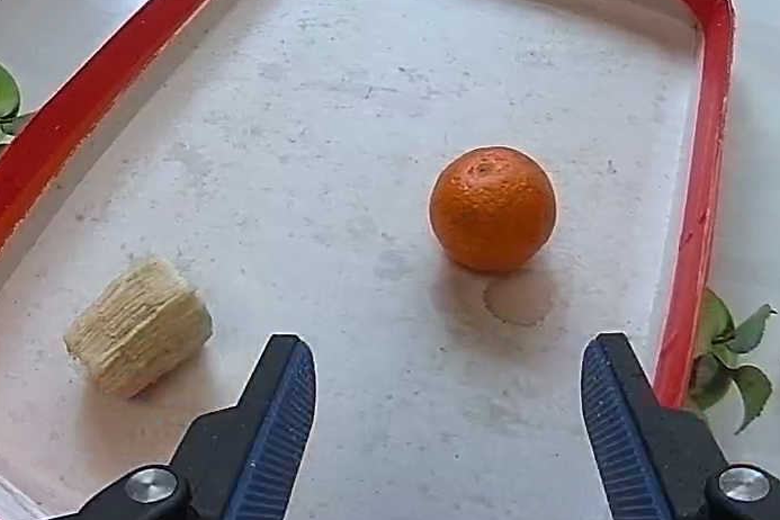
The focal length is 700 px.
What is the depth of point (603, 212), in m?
0.23
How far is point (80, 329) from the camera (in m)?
0.16
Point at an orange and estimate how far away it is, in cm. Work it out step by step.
Location: (490, 198)
Endpoints: (429, 209), (556, 209)
Size in pixels = 556 - 429 = 127 px
Physical size ≈ 3.6 cm
Distance = focal length × physical size / size in pixels = 700 × 3.6 / 127 = 19.8 cm
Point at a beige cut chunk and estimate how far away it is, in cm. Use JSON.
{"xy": [145, 325], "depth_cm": 16.1}
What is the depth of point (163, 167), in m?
0.23
